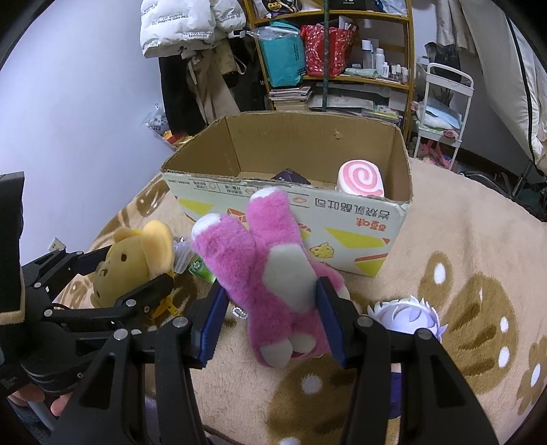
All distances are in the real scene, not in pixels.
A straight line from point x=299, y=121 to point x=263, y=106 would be 92 centimeters long.
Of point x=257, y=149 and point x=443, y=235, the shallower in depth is point x=443, y=235.
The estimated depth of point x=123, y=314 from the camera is 9 centimeters.
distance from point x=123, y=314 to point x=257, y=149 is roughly 28 centimeters
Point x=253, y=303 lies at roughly 10 centimeters from the camera.
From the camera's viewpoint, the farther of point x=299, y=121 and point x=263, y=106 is point x=263, y=106.
